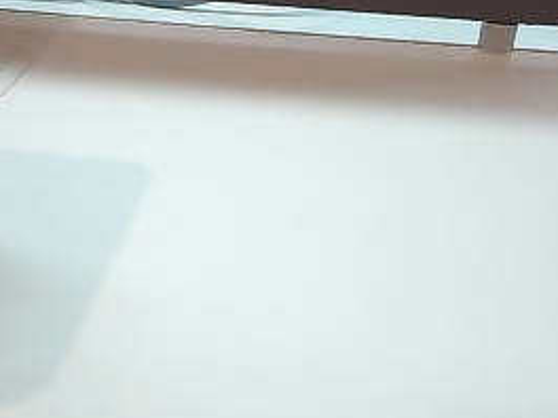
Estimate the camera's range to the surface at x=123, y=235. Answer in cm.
Around 44 centimetres.
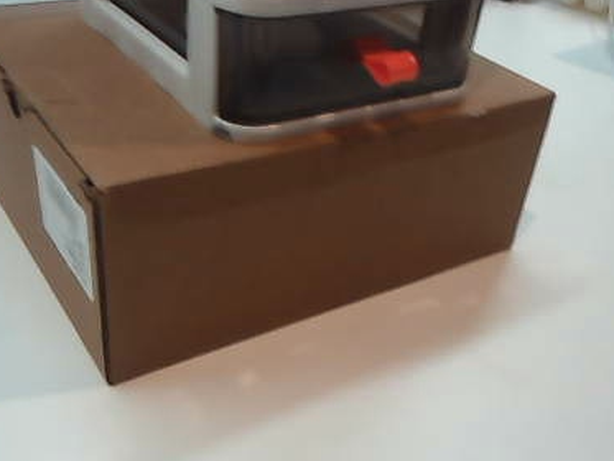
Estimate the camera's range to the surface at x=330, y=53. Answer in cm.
Around 30 centimetres.
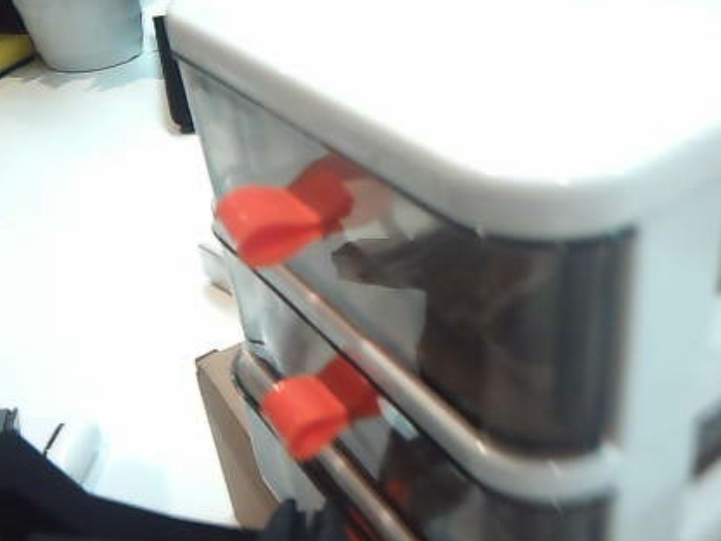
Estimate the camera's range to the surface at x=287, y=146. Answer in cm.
Around 14 centimetres.
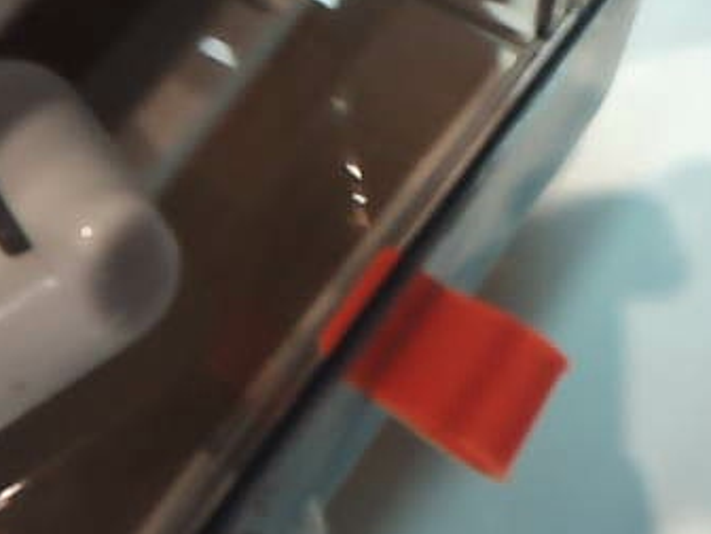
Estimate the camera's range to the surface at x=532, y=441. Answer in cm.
Around 22 centimetres.
